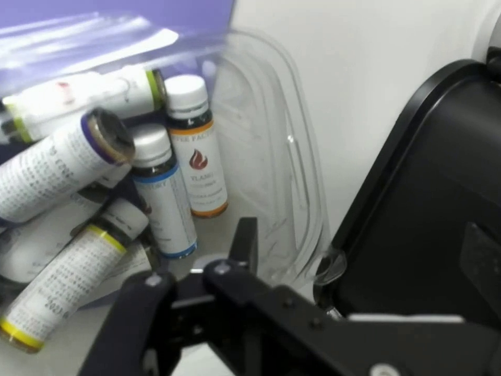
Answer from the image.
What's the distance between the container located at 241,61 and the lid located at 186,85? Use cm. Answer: 4.5 cm
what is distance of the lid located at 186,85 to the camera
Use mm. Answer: 180 mm
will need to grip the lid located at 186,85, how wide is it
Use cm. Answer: 1.9 cm
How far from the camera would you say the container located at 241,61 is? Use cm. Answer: 21.3 cm
